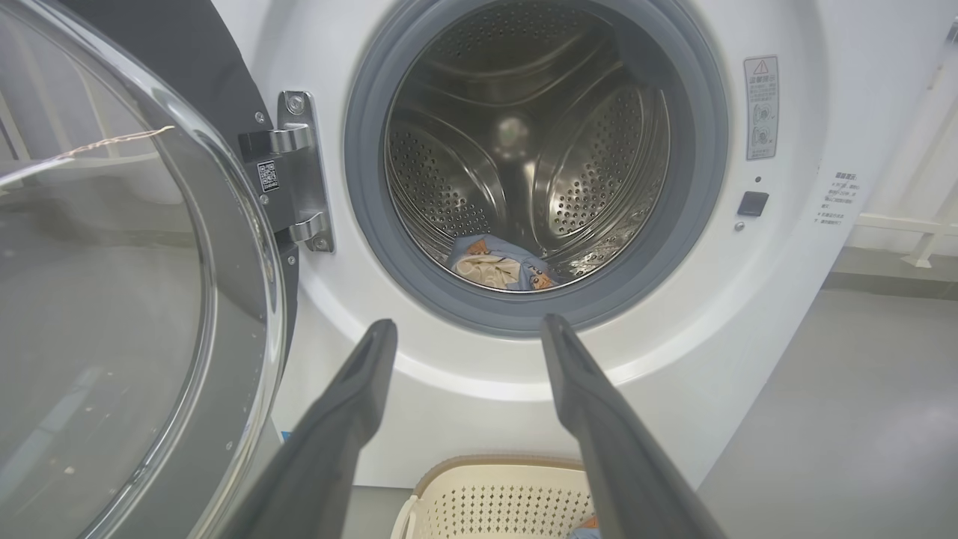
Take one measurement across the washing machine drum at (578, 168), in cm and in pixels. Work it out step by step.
Actual size ≈ 33.1 cm
Opposite edges: (347, 168), (724, 168)
Apparent size = 724 - 347 = 377 px
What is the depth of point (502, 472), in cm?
45.9
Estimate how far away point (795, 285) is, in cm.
35.1
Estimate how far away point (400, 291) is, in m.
0.38
